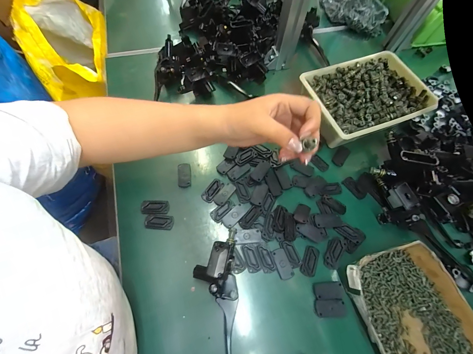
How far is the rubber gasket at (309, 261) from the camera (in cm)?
36.9
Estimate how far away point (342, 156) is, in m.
0.461
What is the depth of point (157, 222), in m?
0.378
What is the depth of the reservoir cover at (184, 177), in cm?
42.2
